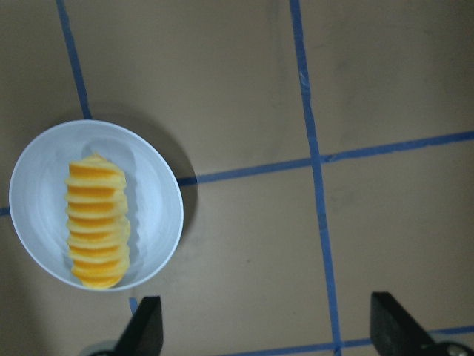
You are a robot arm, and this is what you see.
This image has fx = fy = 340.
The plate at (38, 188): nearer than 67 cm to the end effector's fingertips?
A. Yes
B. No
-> A.
